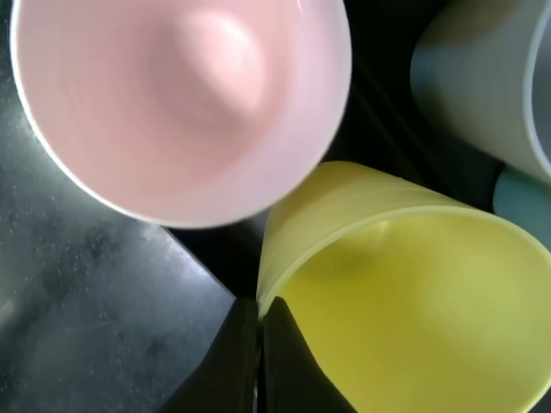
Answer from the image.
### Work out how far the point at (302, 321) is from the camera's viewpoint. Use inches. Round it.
That's 5 inches.

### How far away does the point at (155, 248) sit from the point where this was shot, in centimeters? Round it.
19 centimeters, roughly.

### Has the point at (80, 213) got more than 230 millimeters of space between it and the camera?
No.

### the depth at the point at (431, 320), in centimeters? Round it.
Somewhere near 13 centimeters.

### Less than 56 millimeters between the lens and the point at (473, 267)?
No.

